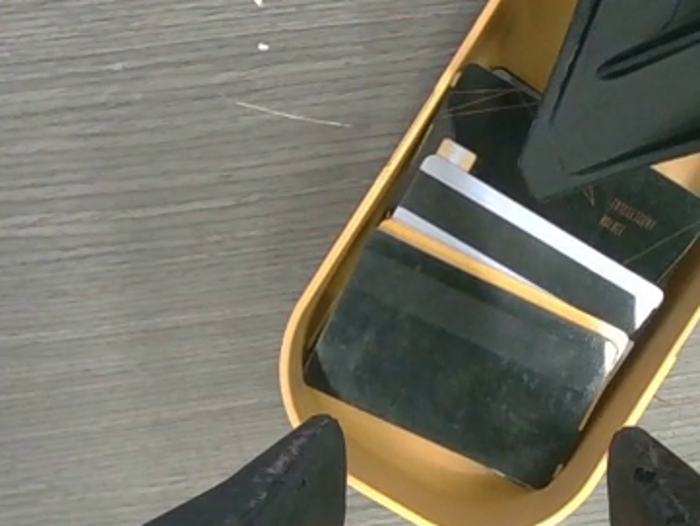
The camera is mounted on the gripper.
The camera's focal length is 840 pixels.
> Please tell me whether the point at (82, 45) or the point at (464, 204) is farther from the camera.
The point at (82, 45)
> From this vantage point, how far off is the point at (695, 37) in centimeters? Roughly is fine.
17 centimeters
> What's the depth of the point at (287, 344) in this frame in centimeters? Roughly is fine.
24 centimeters
> What's the additional depth of the point at (88, 402) compared with the point at (359, 389) in centimeters? Roughly is fine.
4 centimeters
> The point at (390, 82) is less than 40 centimeters from camera, true? (yes/no)
Yes
